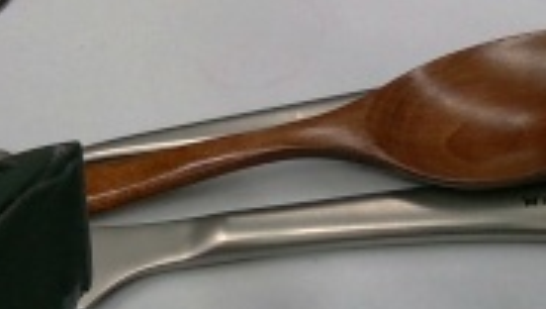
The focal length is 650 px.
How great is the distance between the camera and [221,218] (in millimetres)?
150

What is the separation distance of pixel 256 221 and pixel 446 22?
7.8cm

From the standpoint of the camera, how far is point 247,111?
6.88 inches

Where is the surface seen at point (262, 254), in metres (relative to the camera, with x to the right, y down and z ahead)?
(-0.002, 0.022, 0.148)

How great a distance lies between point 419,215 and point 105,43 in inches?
4.68

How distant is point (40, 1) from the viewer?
22.9cm

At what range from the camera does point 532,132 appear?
130 mm

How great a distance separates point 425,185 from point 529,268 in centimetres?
2.8

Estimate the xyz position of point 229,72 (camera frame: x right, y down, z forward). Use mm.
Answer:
(-12, -23, 185)

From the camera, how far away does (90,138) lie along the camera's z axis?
18.4 cm

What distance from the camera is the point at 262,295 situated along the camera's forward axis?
143mm

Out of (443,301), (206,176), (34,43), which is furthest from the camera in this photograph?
(34,43)

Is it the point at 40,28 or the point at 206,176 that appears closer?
the point at 206,176

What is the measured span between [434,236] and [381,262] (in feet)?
0.042

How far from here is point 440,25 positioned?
0.174m

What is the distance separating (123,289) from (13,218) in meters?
0.089

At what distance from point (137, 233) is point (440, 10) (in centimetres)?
10.1

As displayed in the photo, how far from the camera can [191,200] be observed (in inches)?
6.34

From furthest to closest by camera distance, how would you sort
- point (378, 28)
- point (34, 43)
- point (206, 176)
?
point (34, 43)
point (378, 28)
point (206, 176)

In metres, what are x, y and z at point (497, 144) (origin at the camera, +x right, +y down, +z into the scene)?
(0.047, -0.002, 0.131)

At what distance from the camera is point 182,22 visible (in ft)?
0.667

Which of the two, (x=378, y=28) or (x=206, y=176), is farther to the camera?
(x=378, y=28)

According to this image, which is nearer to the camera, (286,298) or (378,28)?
(286,298)
